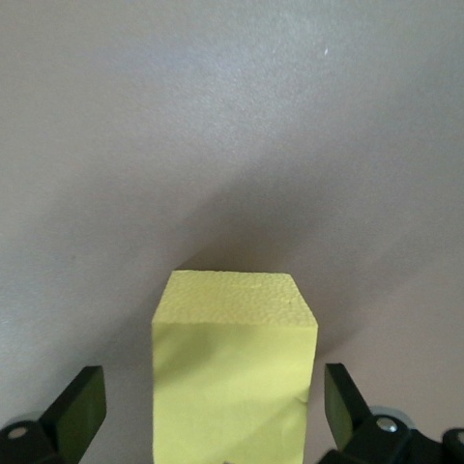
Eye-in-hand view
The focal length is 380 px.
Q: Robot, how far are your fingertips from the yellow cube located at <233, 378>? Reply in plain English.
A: The yellow cube located at <233, 378> is located 0.036m from the end effector's fingertips.
